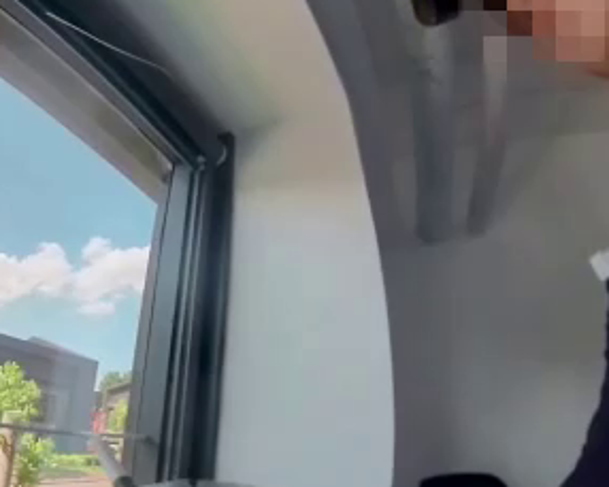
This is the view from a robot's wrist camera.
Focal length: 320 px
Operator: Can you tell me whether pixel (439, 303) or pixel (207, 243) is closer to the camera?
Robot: pixel (207, 243)
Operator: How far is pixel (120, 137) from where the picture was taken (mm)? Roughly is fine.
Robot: 520
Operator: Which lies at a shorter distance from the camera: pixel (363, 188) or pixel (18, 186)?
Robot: pixel (18, 186)
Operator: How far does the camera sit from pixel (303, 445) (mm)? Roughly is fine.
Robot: 375
